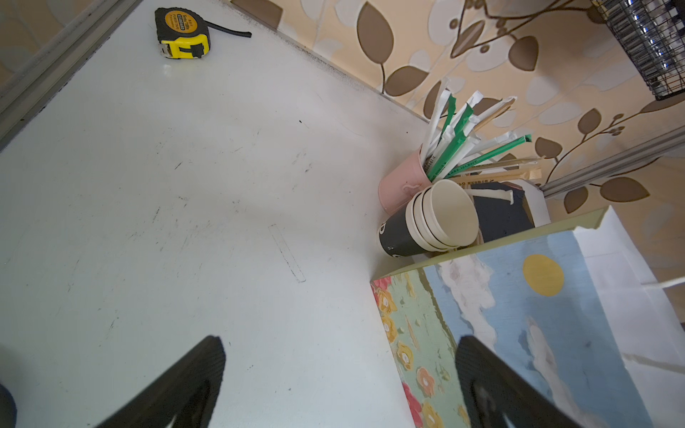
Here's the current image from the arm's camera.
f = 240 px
- the pink cup along-axis offset from the fingertips: 0.31 m
- end effector lateral offset to the pink cup: right by 0.11 m
